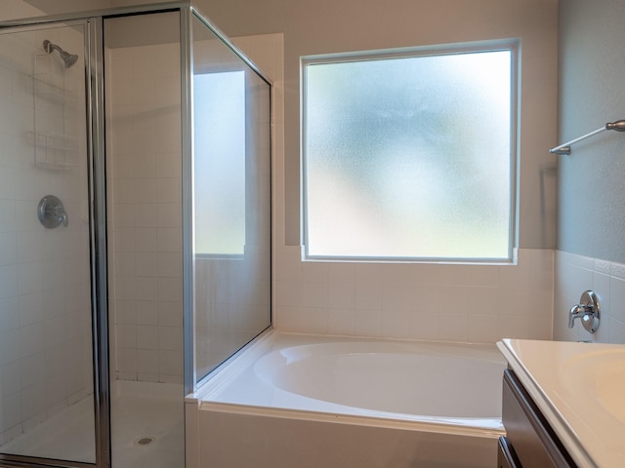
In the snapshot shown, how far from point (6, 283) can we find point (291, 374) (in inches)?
55.7

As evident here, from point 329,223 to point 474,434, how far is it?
4.69 ft

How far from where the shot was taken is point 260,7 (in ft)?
8.30

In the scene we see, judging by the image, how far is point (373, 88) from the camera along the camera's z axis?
8.23 ft

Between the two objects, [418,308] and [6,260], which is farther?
[418,308]

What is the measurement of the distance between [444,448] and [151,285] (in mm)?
1782

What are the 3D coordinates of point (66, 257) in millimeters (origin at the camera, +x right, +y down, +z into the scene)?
(-1223, 119, 2156)

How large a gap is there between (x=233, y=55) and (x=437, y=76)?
114 cm

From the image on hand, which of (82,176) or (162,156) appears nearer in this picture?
(82,176)

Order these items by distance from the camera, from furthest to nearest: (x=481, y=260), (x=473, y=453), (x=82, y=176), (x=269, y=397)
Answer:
(x=481, y=260)
(x=82, y=176)
(x=269, y=397)
(x=473, y=453)

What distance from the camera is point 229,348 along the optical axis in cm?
204

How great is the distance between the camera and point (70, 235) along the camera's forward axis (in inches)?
83.5

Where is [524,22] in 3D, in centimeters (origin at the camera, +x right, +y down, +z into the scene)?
(109, -109, 223)

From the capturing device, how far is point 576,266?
1927mm

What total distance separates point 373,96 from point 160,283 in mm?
1638

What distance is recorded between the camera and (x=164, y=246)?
2.49m

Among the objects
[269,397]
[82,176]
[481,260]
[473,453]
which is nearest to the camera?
[473,453]

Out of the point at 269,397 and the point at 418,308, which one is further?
the point at 418,308

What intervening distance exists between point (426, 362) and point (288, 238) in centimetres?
102

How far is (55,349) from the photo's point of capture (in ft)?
7.24

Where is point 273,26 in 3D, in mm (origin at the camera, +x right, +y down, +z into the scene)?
(-224, -1207, 2518)

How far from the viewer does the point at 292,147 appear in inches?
99.7

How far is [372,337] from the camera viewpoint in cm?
246
